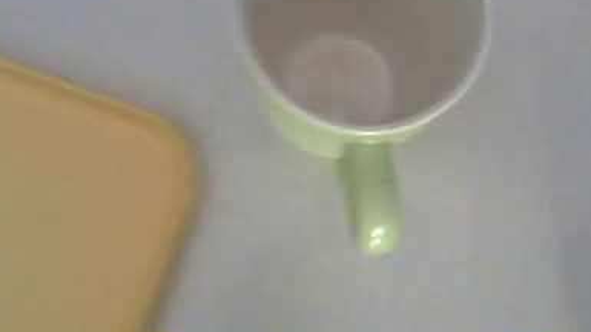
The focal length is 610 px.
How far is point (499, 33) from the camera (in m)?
0.299
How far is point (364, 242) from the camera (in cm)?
18.9
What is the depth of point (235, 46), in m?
0.287
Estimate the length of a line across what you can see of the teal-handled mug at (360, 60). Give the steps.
Physical span ~ 7.3 cm
Edges: (240, 2), (452, 105)
Span in pixels = sqrt((452 - 240)**2 + (105 - 2)**2) = 236 px
